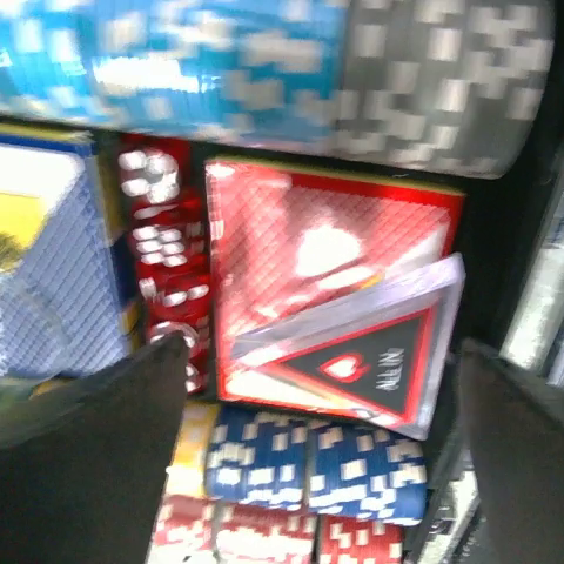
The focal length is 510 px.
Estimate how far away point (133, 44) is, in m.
0.097
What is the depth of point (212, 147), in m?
0.129
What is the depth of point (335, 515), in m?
0.203
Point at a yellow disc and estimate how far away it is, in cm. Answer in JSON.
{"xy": [187, 470], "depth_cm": 18.1}
